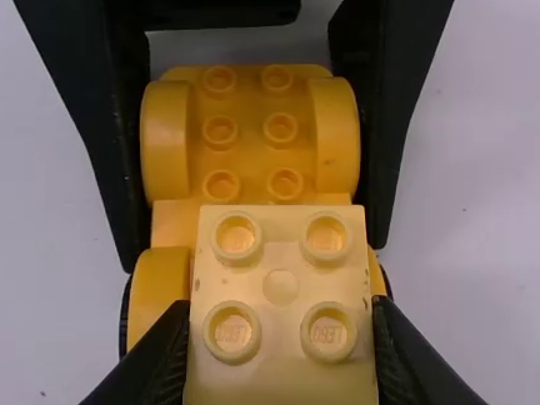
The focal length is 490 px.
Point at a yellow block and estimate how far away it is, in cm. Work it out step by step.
Position in the image: (281, 354)
Opposite edges: (190, 323), (370, 323)
Size in the image = 370 − 190 = 180 px
Actual size ≈ 3.2 cm
Distance from the camera = focal length × actual size ÷ size in the image = 490 × 3.2 ÷ 180 = 8.7 cm
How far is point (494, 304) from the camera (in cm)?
13.5
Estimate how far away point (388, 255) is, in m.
0.141
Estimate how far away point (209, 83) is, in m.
0.132
